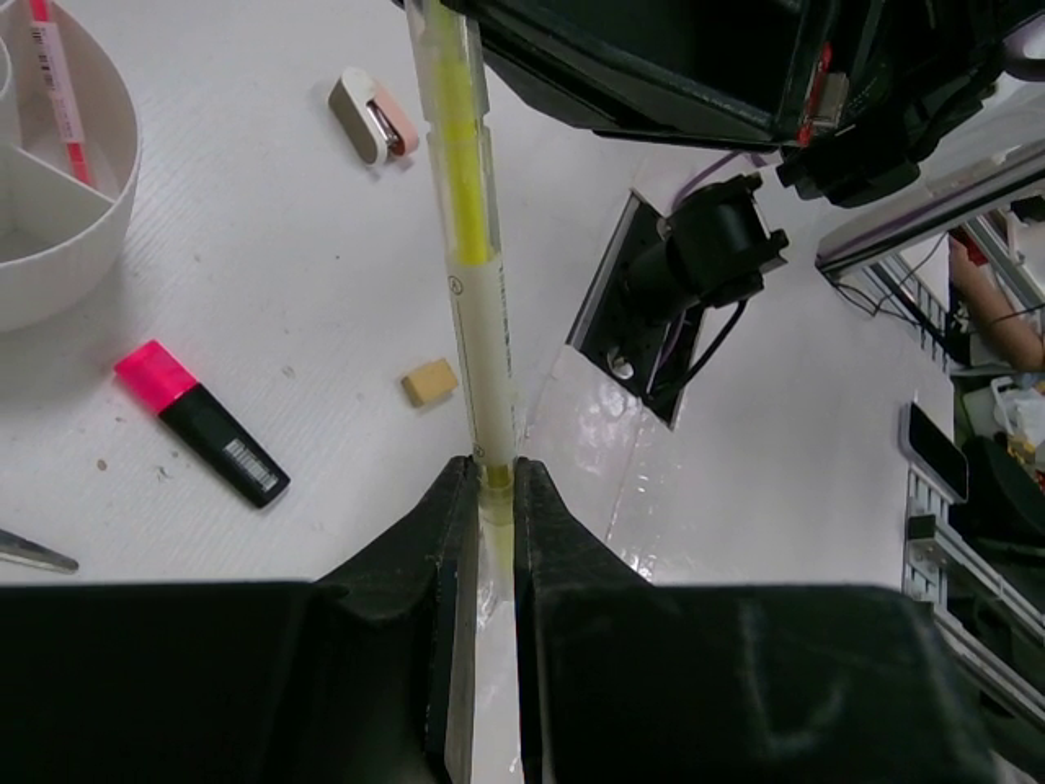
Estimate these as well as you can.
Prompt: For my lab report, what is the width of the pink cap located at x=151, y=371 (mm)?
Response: 32

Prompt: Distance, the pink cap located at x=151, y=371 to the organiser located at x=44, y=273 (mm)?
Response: 78

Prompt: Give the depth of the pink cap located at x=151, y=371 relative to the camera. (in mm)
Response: 327

